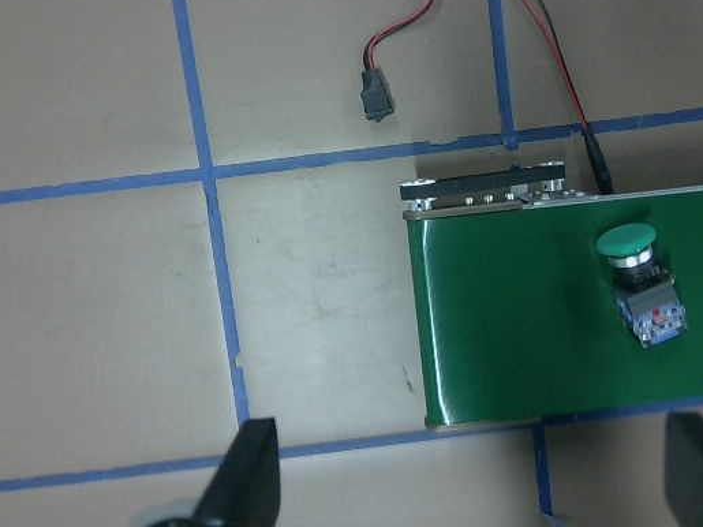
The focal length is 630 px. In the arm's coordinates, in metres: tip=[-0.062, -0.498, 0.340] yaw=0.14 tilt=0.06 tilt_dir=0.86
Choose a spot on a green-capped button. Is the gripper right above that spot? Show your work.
Green-capped button: at (624, 240)
Where the gripper would land: (421, 256)
Gap right in the picture ≈ 0.136 m
Gap up in the picture ≈ 0.008 m
Picture right, in the arm's axes = (cos(yaw), sin(yaw)) = (cos(0.14), sin(0.14)) = (0.990, 0.140)
Picture up, in the arm's axes = (-sin(yaw), cos(yaw)) = (-0.140, 0.990)
Move = gap right × picture right + gap up × picture up = 0.136 × (0.990, 0.140) + 0.008 × (-0.140, 0.990) = (0.134, 0.027) m
New position = tip + move = (-0.062, -0.498) + (0.134, 0.027) = (0.072, -0.471) m
Distance to move = √(0.134² + 0.027²) = 0.137 m
Lined up (within 0.02 m)? 0.137 ≥ 0.02, so no
